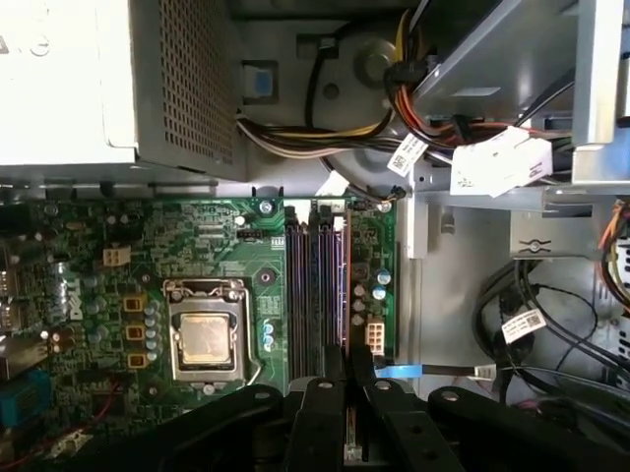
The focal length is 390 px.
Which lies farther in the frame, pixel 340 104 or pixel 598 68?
pixel 340 104

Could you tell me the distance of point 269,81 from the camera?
9.39 inches

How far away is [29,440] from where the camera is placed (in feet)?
0.803

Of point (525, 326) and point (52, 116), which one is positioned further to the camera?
point (525, 326)

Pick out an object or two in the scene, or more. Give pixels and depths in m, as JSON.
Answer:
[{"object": "processor socket", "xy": [207, 339], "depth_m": 0.242}, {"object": "green motherboard", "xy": [149, 246], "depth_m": 0.241}]

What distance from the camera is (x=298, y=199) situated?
23.8 centimetres

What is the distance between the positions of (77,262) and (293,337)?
144 millimetres

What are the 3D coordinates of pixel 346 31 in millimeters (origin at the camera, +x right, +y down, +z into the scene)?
(19, -127, 235)

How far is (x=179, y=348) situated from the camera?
0.797 ft

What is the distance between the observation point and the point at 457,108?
0.679ft

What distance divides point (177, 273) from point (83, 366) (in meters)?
0.090

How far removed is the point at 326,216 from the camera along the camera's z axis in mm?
220

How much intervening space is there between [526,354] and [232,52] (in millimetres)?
245

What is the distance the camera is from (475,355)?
26.7cm

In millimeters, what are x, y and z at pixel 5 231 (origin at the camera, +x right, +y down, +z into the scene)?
(-175, -5, 217)

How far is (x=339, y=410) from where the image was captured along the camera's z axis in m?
0.097

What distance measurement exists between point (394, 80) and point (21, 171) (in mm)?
151

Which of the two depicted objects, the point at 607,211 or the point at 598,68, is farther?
the point at 607,211
